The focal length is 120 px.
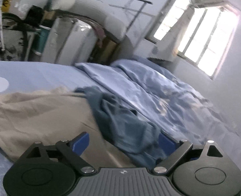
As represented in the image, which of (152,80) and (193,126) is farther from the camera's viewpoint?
(152,80)

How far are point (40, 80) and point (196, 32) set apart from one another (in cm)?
158.9

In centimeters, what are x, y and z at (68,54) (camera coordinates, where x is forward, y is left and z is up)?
(88.7, 41.5, 35.2)

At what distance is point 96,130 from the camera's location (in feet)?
0.61

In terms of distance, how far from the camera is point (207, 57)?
44.56 inches

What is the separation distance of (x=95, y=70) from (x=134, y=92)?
0.872 ft

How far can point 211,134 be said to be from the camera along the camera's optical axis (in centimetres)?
63.5

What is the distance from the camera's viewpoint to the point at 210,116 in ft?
2.37

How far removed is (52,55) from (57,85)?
647 millimetres

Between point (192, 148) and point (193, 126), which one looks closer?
point (192, 148)

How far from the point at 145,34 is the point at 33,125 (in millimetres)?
1485

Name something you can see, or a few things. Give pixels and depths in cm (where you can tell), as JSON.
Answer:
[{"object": "beige garment", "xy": [34, 113], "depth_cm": 18.1}, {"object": "bed", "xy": [34, 70], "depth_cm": 39.9}, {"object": "rumpled light-blue duvet", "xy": [150, 87], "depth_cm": 86.9}, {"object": "window", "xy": [199, 42]}]

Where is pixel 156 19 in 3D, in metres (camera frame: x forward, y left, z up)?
(1.258, -0.435, 0.975)

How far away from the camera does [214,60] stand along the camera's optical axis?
3.575 ft

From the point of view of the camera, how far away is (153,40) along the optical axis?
4.382ft

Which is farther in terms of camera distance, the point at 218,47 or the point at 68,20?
the point at 218,47

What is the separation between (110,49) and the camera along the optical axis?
1.25 m

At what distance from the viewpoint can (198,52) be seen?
3.844ft
